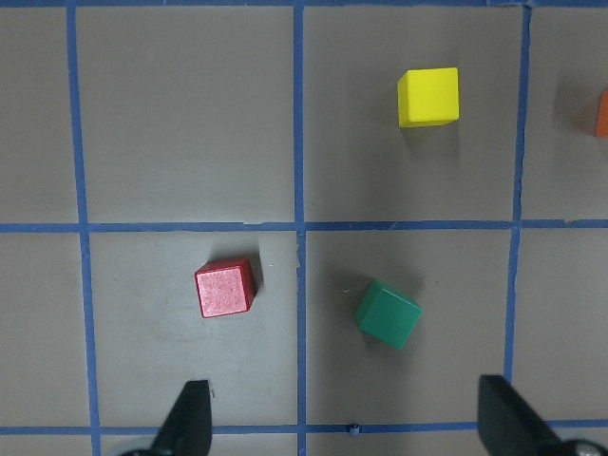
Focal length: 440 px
how far away is pixel <437, 351> from the camera in this shot
No need to be exact.
That's 508 millimeters.
Check whether the distance from the camera to pixel <230, 180> exceeds 300 millimeters.
Yes.
Tell me how far into the scene pixel <86, 28> sits, measured from the camera. No need to be exact.
That's 463 millimeters.
Distance of pixel <417, 386> from the lens? No need to be exact.
Maybe 512 millimeters.
